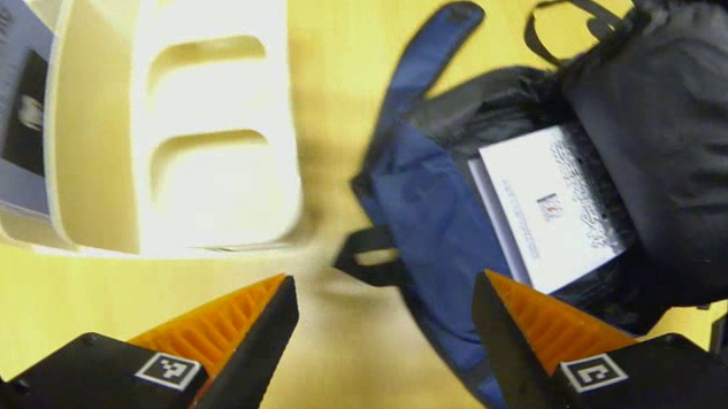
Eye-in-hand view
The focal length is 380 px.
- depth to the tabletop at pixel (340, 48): 14.9 inches
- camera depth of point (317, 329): 13.2 inches
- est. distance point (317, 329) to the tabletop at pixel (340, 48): 13.5 inches
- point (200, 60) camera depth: 7.8 inches
